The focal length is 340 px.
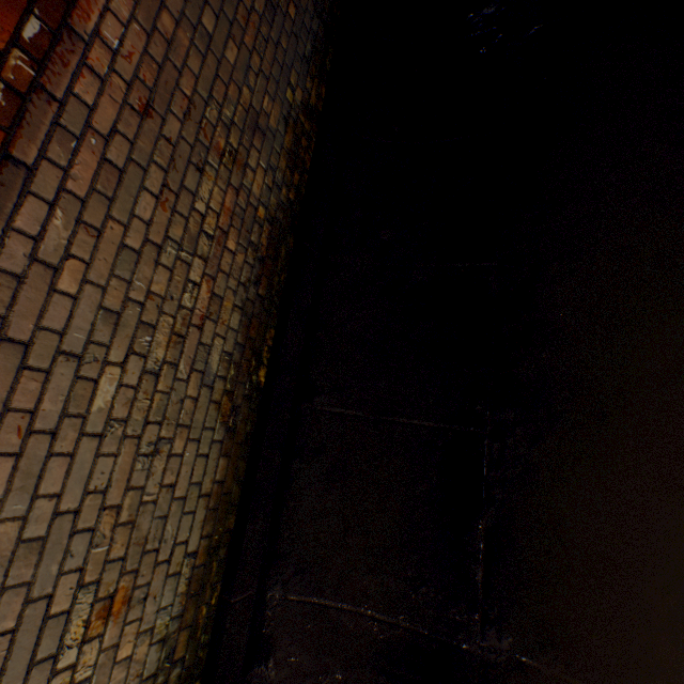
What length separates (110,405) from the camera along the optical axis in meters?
1.55

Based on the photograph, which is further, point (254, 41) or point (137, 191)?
point (254, 41)

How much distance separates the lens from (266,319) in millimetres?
2504

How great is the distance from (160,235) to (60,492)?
123 cm

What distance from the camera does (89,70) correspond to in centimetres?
143

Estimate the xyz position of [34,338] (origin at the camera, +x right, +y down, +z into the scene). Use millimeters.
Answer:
(-1166, -14, 1298)

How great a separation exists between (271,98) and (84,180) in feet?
5.33

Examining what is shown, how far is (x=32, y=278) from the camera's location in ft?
4.22

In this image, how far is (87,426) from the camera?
4.82ft

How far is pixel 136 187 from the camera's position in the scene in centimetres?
163

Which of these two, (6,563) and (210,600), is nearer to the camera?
(6,563)

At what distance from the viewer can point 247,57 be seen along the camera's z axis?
7.42ft

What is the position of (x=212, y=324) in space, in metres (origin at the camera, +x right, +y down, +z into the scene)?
(-0.78, -0.11, 2.06)

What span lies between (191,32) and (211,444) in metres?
2.33

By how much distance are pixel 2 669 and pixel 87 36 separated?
97.4 inches

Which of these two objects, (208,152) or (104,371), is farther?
(208,152)

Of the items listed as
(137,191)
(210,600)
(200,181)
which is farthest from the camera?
(210,600)

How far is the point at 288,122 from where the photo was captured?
2.67 meters

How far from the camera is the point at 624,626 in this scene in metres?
1.85

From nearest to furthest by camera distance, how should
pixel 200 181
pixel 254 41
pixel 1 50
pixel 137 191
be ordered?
pixel 1 50 < pixel 137 191 < pixel 200 181 < pixel 254 41

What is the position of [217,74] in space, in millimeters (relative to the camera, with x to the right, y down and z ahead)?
(-744, -1601, 2045)

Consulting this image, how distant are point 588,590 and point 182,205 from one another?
10.3 ft

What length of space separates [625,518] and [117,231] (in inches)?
121
